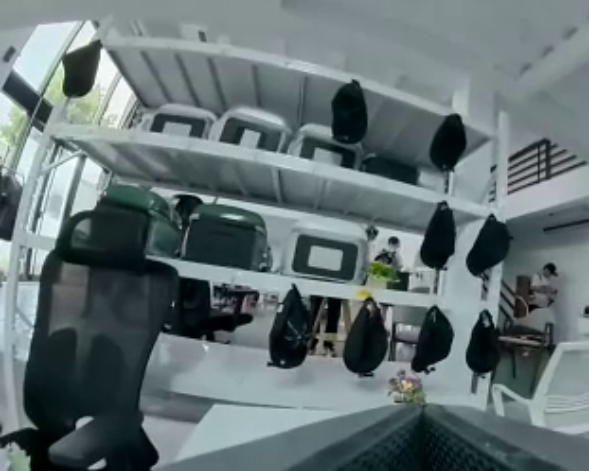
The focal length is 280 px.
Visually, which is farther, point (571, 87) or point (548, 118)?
point (548, 118)

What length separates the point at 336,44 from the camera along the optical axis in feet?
5.866

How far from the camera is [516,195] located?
374.8 cm

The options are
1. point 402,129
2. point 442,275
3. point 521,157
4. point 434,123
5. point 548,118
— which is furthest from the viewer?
point 521,157

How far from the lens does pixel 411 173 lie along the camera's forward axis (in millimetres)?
1236

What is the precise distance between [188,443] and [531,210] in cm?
483.7

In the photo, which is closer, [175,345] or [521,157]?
[175,345]

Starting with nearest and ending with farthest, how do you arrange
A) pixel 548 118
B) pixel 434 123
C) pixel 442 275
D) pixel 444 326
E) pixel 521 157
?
pixel 444 326 → pixel 434 123 → pixel 442 275 → pixel 548 118 → pixel 521 157

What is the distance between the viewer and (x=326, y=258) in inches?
42.18

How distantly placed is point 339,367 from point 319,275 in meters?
0.544

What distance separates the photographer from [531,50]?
4.655ft

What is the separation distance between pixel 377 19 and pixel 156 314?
7.138ft

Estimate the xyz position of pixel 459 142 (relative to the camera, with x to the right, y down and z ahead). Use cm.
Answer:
(63.0, -40.0, 100.5)

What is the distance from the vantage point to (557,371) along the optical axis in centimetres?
77.9

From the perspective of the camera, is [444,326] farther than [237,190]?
No

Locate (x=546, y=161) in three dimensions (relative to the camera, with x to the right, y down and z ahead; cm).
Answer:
(377.9, -134.3, 327.9)

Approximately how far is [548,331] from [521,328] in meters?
0.270

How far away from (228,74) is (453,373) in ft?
5.995

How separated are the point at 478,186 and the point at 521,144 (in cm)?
345.4

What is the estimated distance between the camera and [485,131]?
110.0 cm

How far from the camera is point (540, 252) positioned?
369.5cm

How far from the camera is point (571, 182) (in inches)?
108.26

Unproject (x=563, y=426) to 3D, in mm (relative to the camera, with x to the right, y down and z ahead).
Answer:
(1148, 897, 727)
